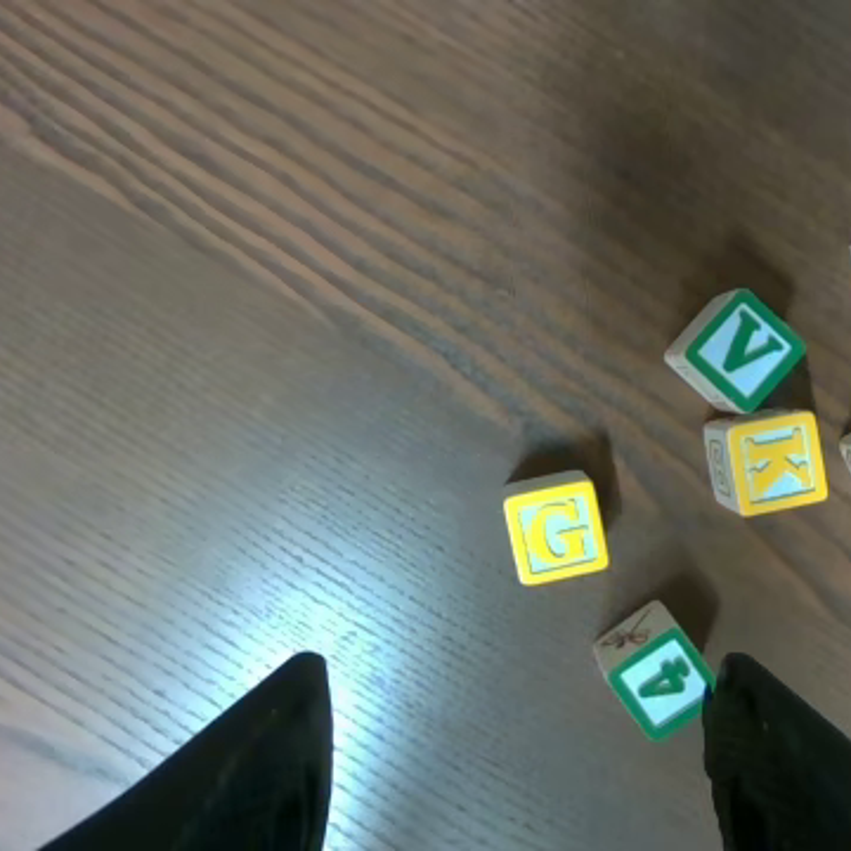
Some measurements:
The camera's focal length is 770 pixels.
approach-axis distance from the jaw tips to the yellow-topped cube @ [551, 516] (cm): 14
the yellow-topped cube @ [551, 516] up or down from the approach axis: down
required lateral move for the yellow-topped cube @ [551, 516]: right
